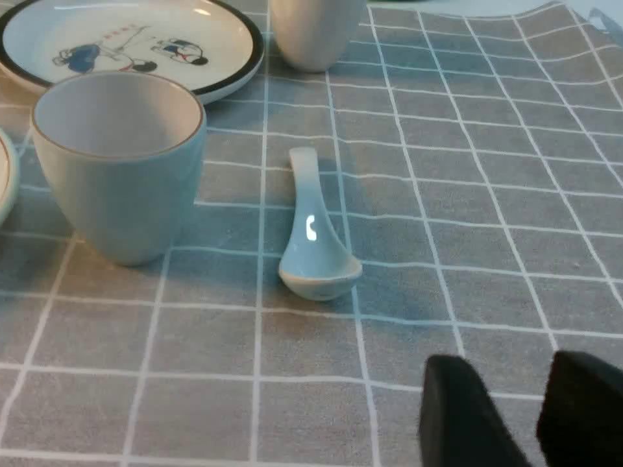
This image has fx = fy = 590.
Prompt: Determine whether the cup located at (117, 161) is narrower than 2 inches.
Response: no

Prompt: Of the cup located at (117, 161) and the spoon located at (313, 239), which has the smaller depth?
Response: Going with the cup.

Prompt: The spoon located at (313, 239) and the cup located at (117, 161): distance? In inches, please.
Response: Around 4.6 inches.

